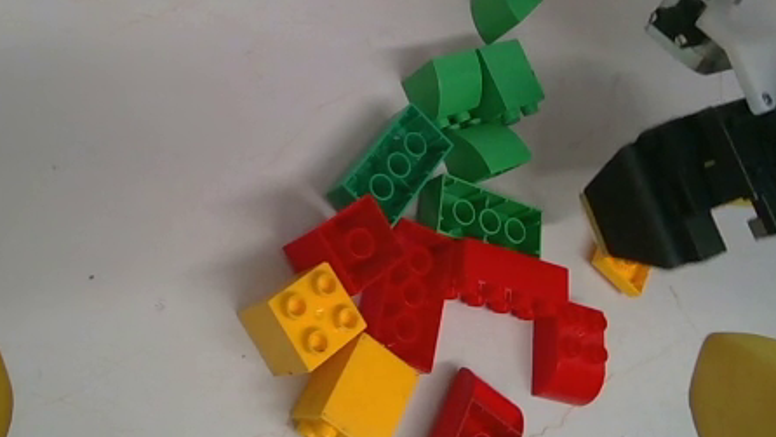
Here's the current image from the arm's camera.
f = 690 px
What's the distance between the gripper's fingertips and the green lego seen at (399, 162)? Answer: about 240 millimeters
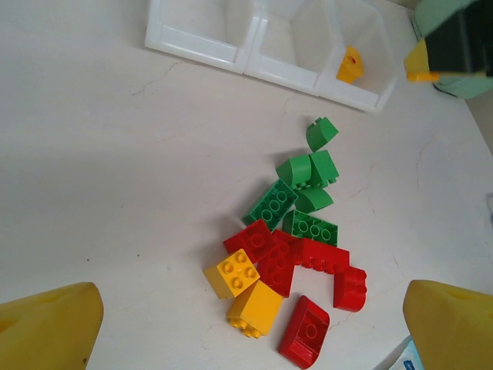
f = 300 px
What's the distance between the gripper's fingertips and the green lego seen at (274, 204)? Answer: about 241 millimeters
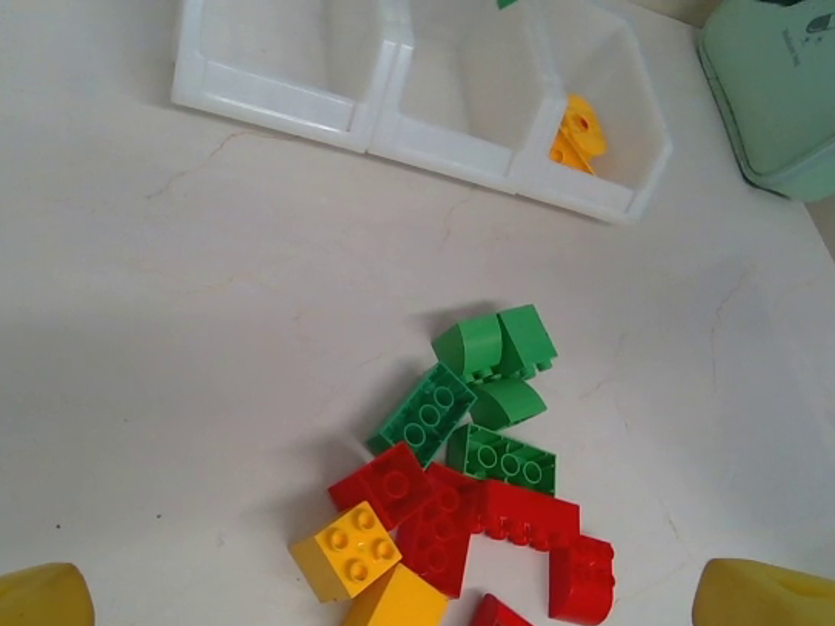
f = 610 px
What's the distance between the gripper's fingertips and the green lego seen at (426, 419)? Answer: about 242 millimeters
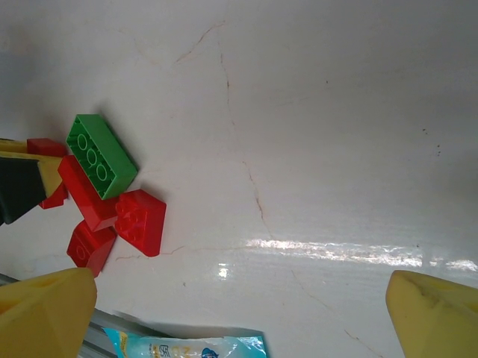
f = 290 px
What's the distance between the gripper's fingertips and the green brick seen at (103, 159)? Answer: about 178 millimeters
